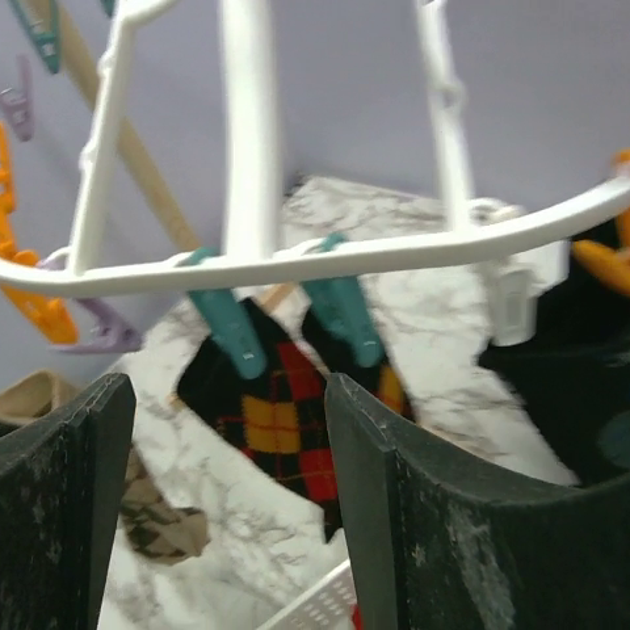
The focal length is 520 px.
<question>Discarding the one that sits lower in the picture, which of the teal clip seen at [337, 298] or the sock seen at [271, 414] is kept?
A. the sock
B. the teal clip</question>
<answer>B.</answer>
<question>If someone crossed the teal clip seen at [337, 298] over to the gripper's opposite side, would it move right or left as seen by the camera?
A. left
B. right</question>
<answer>A.</answer>
